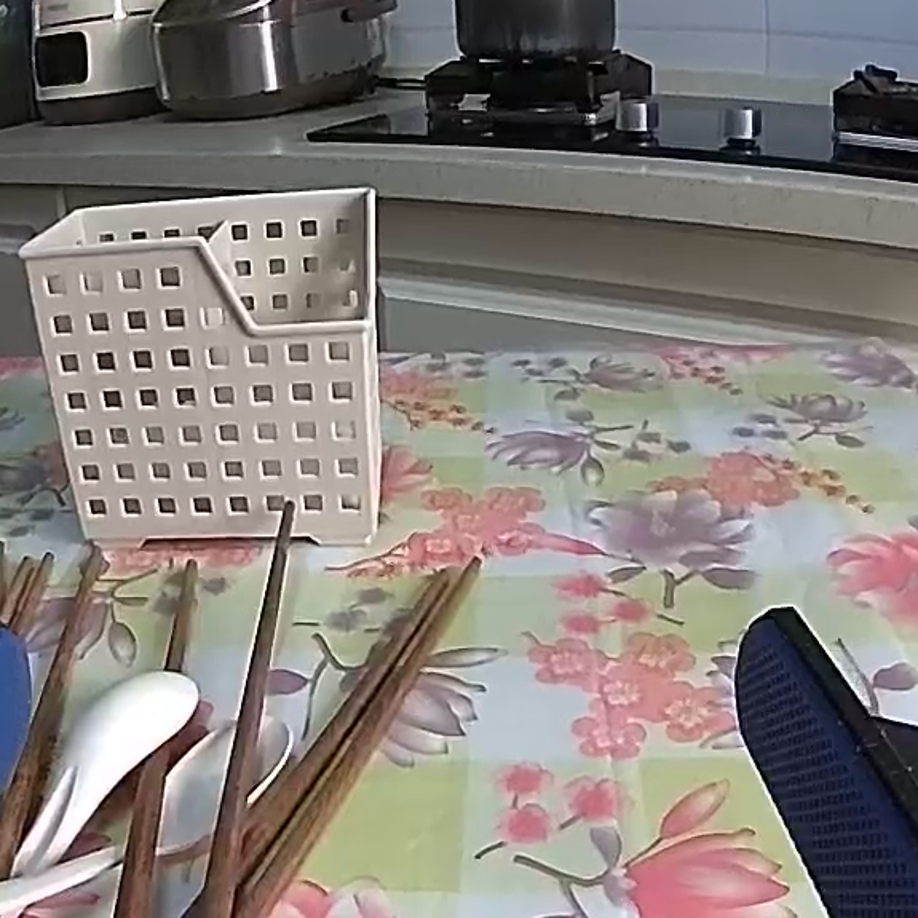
- Starting from the centre of the picture, which direction leads away from the cream perforated utensil basket at <205, 334>, right or left?
= right
- Is it false that the cream perforated utensil basket at <205, 334> sits left of the photo's centre?
= no
